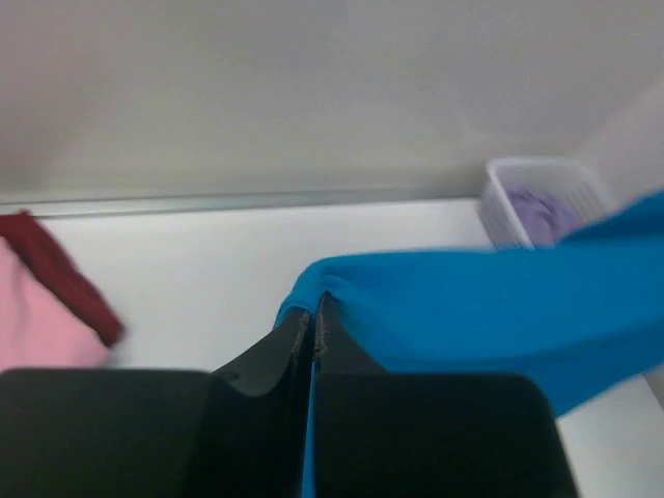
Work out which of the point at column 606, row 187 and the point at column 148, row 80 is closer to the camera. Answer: point at column 148, row 80
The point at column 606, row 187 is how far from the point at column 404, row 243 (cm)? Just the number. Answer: 43.9
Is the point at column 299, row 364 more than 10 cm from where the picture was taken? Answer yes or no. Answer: no
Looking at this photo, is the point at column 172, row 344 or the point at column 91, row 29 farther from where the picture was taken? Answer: point at column 172, row 344
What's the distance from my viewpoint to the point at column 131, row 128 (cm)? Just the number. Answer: 51.3
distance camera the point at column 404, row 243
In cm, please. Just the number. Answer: 73.0
